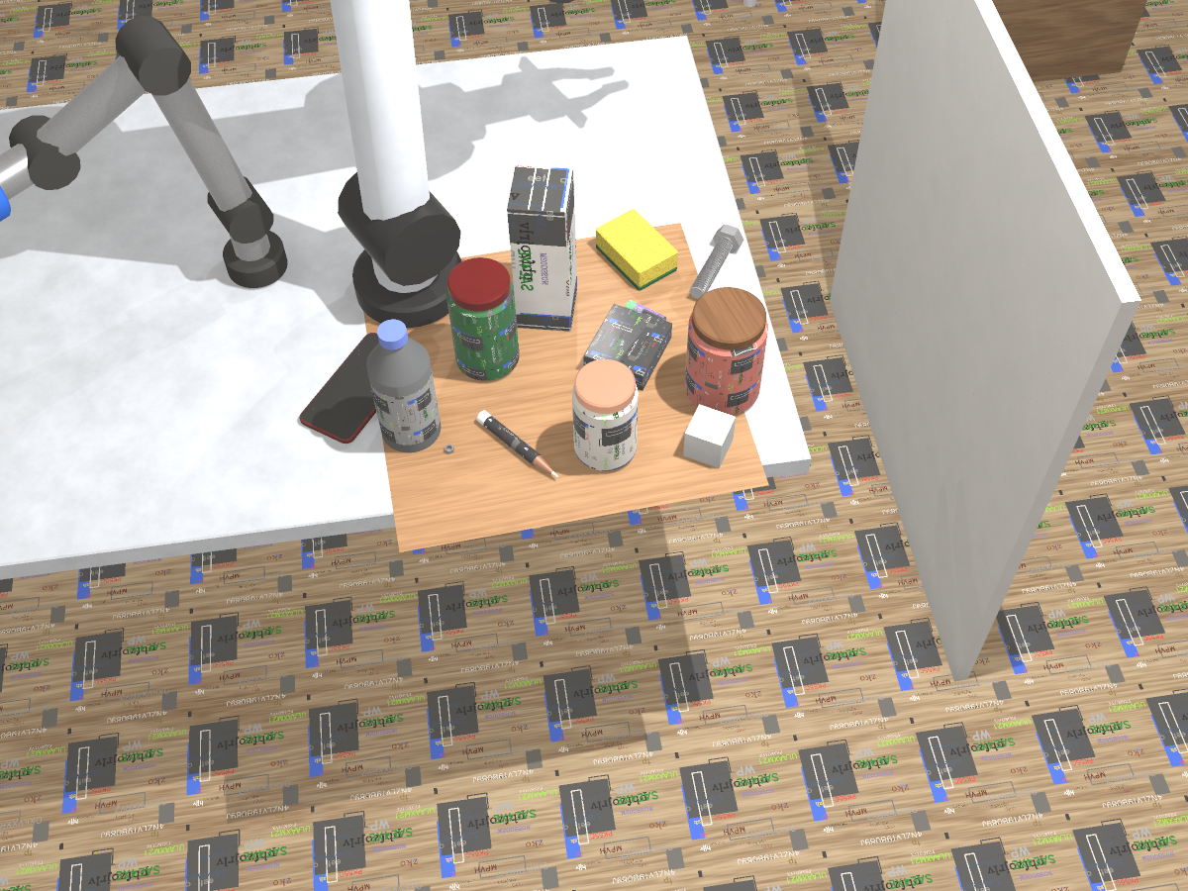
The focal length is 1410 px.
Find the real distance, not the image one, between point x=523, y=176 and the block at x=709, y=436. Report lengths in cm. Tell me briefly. Roughly 35 cm in a straight line.
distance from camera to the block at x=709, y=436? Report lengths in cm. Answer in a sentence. The depth is 152 cm.
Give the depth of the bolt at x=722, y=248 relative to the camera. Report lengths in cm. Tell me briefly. Approximately 171 cm.
